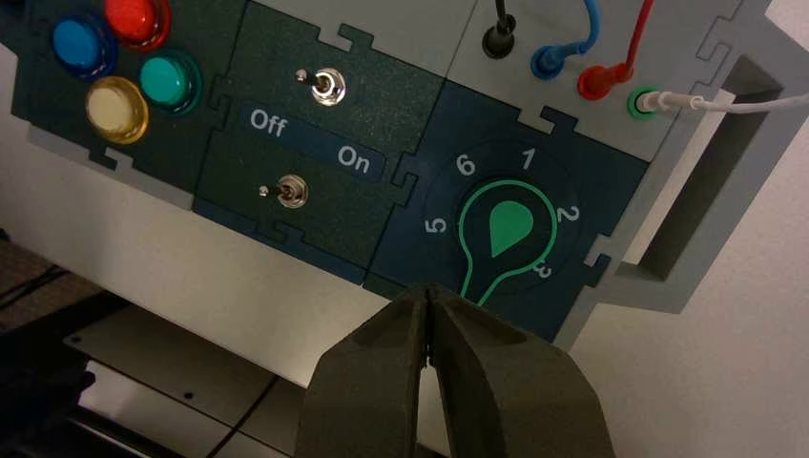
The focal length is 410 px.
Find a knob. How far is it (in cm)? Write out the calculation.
Position in the image: (505, 230)
Edges: (460, 243), (555, 239)
Size in the image = sqrt((555 - 460)^2 + (243 - 239)^2) = 95 px
Physical size ≈ 4.0 cm
Distance = focal length * physical size / size in the image = 410 * 4.0 / 95 = 17.3 cm
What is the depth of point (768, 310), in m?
0.272
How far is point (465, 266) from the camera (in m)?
0.202
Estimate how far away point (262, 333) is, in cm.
32.8
